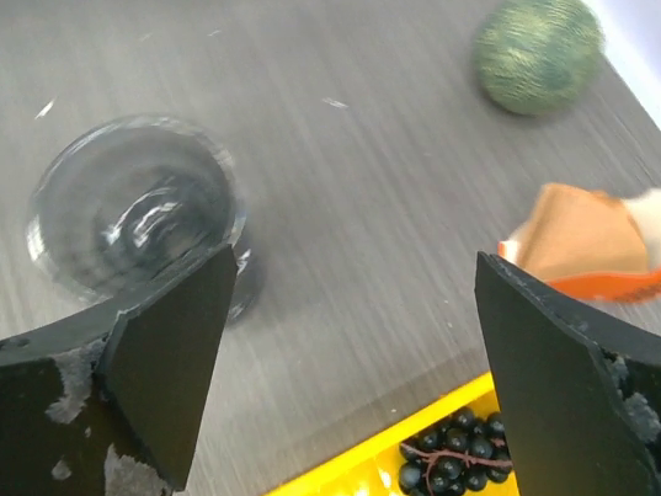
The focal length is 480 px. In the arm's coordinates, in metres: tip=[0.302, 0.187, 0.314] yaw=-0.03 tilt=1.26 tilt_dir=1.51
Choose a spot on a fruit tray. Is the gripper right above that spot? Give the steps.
Fruit tray: pixel (363, 474)
Spot straight below the gripper: (318, 351)
Gap right in the image ≈ 0.041 m
Gap up in the image ≈ -0.097 m
Image right, in the arm's axes = (cos(yaw), sin(yaw)) = (cos(-0.03), sin(-0.03)) = (1.000, -0.030)
Image up, in the arm's axes = (-sin(yaw), cos(yaw)) = (0.030, 1.000)
Move = gap right × image right + gap up × image up = 0.041 × (1.000, -0.030) + (-0.097) × (0.030, 1.000) = (0.038, -0.098) m
Goal = tip + move = (0.302, 0.187) + (0.038, -0.098) = (0.340, 0.089) m
Length of the move = √(0.038² + (-0.098)²) = 0.105 m
Lined up (within 0.02 m)? 0.105 ≥ 0.02, so no
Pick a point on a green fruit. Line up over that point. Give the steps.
Green fruit: pixel (538, 47)
Spot straight below the gripper: (318, 351)
Gap right in the image ≈ 0.185 m
Gap up in the image ≈ 0.257 m
Image right, in the arm's axes = (cos(yaw), sin(yaw)) = (cos(-0.03), sin(-0.03)) = (1.000, -0.030)
Image up, in the arm's axes = (-sin(yaw), cos(yaw)) = (0.030, 1.000)
Move = gap right × image right + gap up × image up = 0.185 × (1.000, -0.030) + 0.257 × (0.030, 1.000) = (0.193, 0.251) m
Goal = tip + move = (0.302, 0.187) + (0.193, 0.251) = (0.495, 0.438) m
Length of the move = √(0.193² + 0.251²) = 0.317 m
Lined up before the move (within 0.02 m)? 0.317 ≥ 0.02, so no
